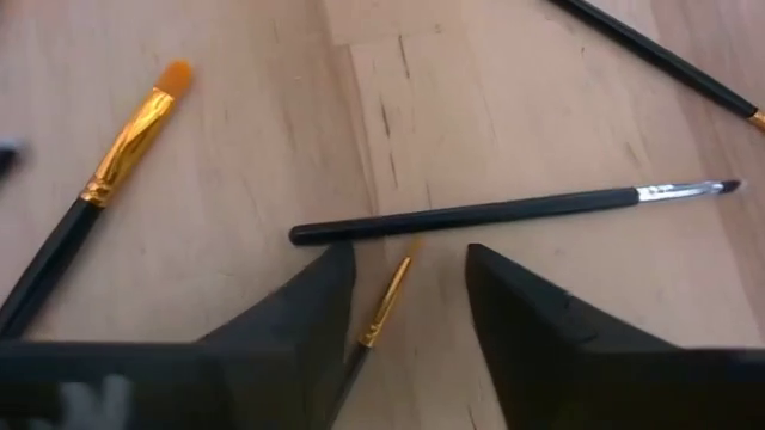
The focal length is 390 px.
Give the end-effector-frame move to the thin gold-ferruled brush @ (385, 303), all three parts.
Left: 0.9 centimetres, down: 0.3 centimetres and back: 0.6 centimetres.
